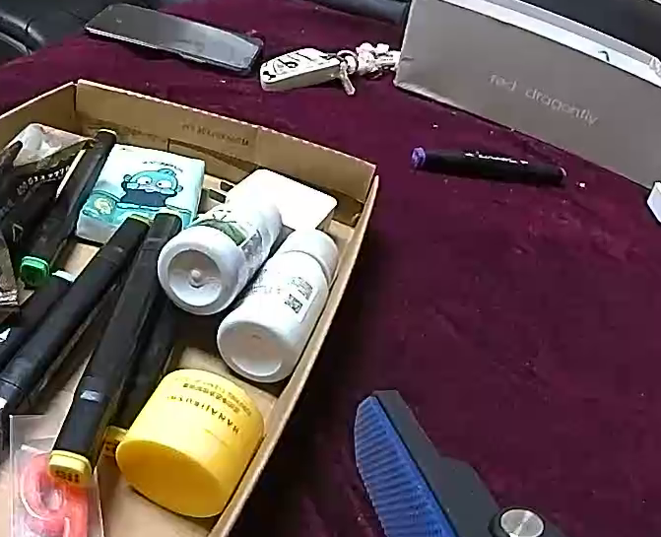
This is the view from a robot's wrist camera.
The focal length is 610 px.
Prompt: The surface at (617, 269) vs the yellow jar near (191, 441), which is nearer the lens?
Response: yellow jar near (191, 441)

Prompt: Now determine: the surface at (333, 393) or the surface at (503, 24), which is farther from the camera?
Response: surface at (503, 24)

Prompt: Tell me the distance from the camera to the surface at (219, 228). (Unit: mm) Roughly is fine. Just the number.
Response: 232

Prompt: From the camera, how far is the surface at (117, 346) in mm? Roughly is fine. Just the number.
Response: 202

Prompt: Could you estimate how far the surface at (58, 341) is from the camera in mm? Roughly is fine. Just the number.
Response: 207

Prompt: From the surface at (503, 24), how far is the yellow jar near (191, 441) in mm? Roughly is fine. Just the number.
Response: 463

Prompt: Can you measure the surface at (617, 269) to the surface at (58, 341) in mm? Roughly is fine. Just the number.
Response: 365

